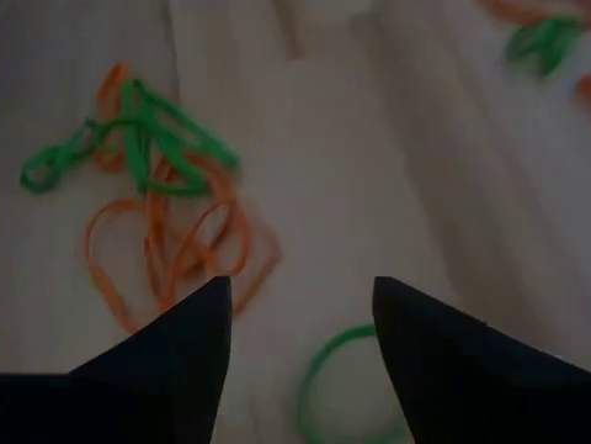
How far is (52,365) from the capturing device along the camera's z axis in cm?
17.4

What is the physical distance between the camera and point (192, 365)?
0.219 ft

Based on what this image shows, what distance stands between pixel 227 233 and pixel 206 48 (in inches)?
5.28

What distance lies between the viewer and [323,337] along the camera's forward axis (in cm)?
17.3

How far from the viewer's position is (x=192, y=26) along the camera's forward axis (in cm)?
26.7

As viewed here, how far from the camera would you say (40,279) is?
0.193 metres

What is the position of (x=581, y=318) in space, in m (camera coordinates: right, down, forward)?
(0.116, 0.039, 0.169)

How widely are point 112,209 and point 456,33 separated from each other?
0.223 metres

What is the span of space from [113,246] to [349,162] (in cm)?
12.9

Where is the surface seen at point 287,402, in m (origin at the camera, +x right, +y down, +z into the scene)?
(-0.003, 0.073, 0.162)

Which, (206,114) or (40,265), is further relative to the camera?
(206,114)

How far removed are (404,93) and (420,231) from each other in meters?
0.084

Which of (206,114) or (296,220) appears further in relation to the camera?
(206,114)

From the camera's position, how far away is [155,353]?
62 mm

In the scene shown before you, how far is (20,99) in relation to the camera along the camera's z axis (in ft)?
0.821

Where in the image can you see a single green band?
(334,369)

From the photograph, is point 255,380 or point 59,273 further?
point 59,273

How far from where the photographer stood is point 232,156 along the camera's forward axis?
21.4 cm
